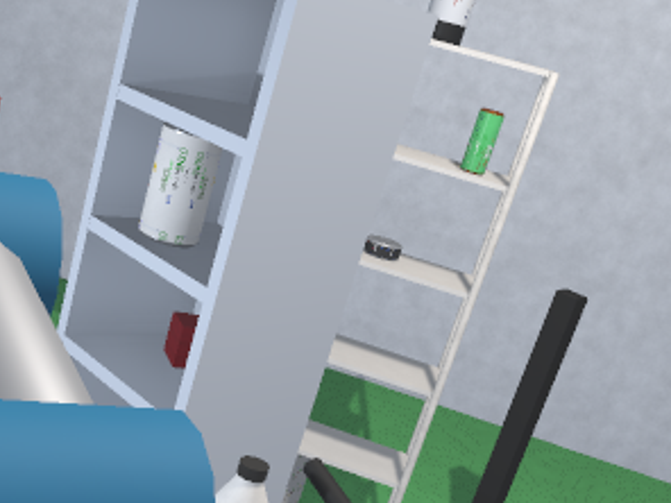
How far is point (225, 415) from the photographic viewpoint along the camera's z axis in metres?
1.034

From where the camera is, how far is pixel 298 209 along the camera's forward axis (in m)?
0.999

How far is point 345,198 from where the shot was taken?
1.041 meters

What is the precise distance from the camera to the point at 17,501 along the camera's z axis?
1.023 feet

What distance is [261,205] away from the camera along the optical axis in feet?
3.162

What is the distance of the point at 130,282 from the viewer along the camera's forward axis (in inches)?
46.54

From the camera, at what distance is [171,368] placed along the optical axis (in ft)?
3.747

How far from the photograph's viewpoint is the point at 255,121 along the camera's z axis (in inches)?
36.91

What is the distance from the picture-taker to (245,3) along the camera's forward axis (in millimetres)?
1160
